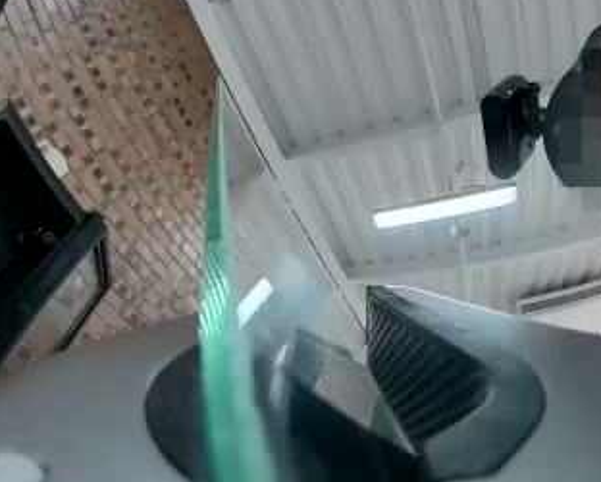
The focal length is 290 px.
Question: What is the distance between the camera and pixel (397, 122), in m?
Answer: 2.137

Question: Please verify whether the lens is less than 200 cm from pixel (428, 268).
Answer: no

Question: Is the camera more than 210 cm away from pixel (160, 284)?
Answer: no

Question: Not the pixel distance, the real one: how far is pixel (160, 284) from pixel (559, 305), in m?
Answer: 4.366

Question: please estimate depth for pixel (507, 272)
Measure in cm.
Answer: 309.5

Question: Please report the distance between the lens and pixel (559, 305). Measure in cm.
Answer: 306.8

